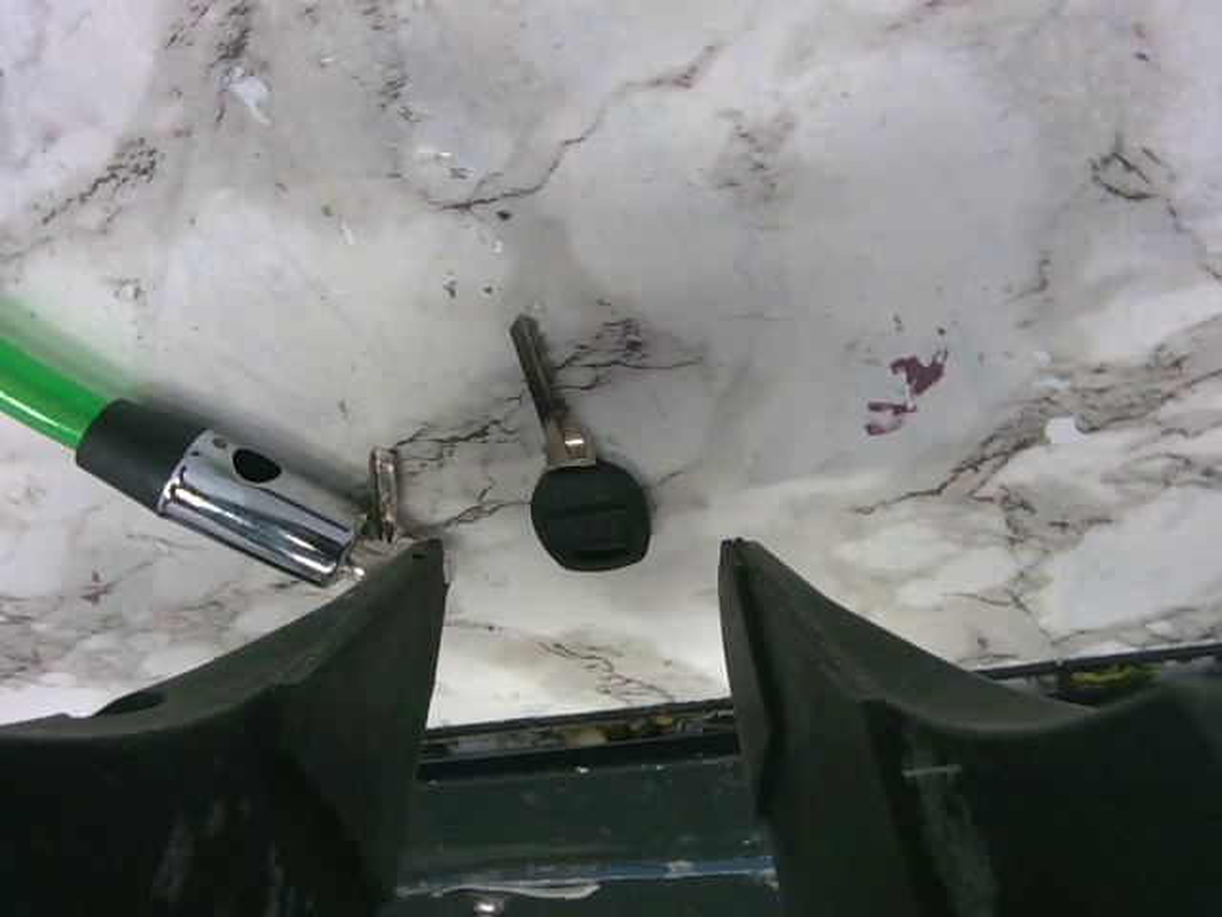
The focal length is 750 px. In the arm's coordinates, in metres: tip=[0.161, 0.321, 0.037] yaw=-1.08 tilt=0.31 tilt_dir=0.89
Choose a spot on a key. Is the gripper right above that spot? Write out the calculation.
Key: pixel (585, 514)
Where the gripper would land: (602, 499)
Gap right in the image ≈ -0.004 m
Gap up in the image ≈ -0.005 m
Image right, in the arm's axes = (cos(yaw), sin(yaw)) = (cos(-1.08), sin(-1.08)) = (0.471, -0.882)
Image up, in the arm's axes = (-sin(yaw), cos(yaw)) = (0.882, 0.471)
Move = gap right × image right + gap up × image up = -0.004 × (0.471, -0.882) + (-0.005) × (0.882, 0.471) = (-0.006, 0.001) m
Goal = tip + move = (0.161, 0.321) + (-0.006, 0.001) = (0.155, 0.322) m
Distance to move = √((-0.006)² + 0.001²) = 0.006 m
Lined up (within 0.02 m)? 0.006 < 0.02, so yes
